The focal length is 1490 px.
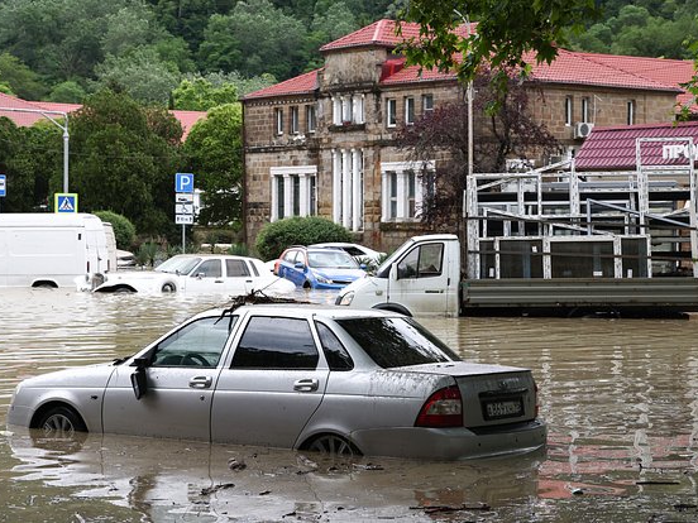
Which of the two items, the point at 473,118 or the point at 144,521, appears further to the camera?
the point at 473,118

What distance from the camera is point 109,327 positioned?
28.0m

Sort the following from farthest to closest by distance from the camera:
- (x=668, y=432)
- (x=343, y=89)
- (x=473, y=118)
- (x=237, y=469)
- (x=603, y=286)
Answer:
1. (x=343, y=89)
2. (x=473, y=118)
3. (x=603, y=286)
4. (x=668, y=432)
5. (x=237, y=469)

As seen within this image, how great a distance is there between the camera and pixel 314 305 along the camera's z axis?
42.6ft

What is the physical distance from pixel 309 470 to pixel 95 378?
2546 millimetres

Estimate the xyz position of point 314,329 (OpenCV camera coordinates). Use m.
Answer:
(-0.28, 0.55, 12.12)

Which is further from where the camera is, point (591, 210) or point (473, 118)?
point (473, 118)

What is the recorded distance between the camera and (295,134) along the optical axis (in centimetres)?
7683

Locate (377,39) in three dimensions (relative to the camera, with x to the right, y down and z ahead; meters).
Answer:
(1.35, -10.52, 70.87)

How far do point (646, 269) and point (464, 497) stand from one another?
20.7m

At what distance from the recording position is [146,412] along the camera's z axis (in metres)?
12.7

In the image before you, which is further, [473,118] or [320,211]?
[320,211]

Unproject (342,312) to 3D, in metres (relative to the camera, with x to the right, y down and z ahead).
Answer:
(-0.06, 0.42, 12.38)

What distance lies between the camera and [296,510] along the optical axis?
32.9ft

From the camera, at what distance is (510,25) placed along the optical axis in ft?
46.8

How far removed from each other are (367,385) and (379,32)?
6153 cm

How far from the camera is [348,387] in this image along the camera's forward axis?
11.6 m

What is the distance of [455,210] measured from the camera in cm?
5954

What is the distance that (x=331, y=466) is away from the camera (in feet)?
37.7

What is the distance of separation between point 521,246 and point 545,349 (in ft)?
26.1

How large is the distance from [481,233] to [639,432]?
18.2 meters

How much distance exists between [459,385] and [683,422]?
4278 millimetres

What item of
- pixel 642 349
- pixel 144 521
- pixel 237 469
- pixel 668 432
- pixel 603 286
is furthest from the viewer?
pixel 603 286
